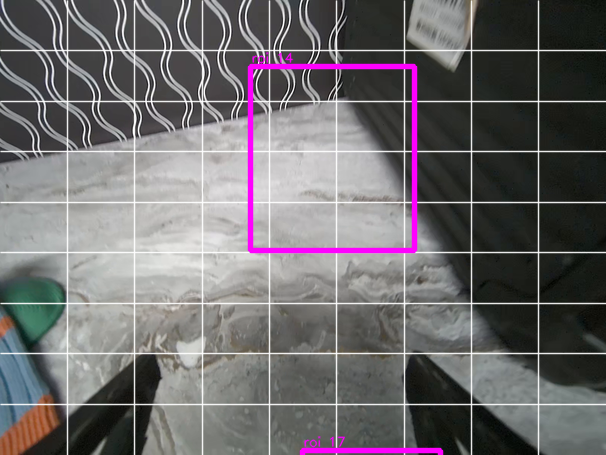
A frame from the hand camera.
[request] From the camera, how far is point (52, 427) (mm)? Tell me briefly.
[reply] About 144 millimetres.
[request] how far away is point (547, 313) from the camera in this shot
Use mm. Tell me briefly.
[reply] Maybe 125 millimetres.
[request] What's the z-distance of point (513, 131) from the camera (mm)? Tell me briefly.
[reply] It's about 125 millimetres away.
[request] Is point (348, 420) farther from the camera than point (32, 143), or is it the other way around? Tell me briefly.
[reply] Probably point (32, 143).
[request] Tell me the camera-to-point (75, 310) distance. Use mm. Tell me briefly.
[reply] Close to 195 millimetres.
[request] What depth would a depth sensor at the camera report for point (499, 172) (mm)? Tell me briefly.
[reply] Point (499, 172) sits about 138 millimetres away.
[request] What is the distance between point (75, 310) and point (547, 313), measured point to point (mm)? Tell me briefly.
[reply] They're about 306 millimetres apart.
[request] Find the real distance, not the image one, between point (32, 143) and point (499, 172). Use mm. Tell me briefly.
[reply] approx 590 millimetres
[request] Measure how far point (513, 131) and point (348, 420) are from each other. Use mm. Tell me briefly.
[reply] About 161 millimetres.
